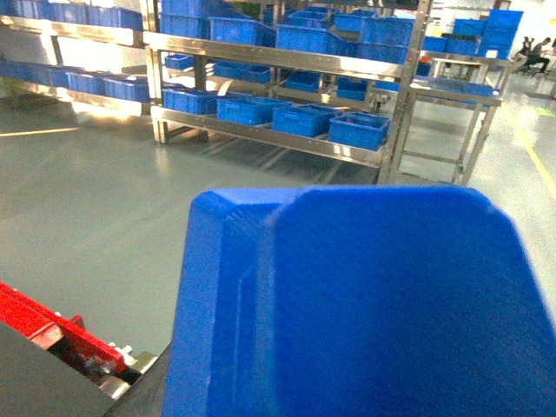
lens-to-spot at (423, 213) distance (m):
0.06
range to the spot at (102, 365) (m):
0.40
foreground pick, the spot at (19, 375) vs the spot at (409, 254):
spot at (409, 254)
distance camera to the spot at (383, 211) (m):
0.06
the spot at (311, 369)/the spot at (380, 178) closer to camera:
spot at (311, 369)
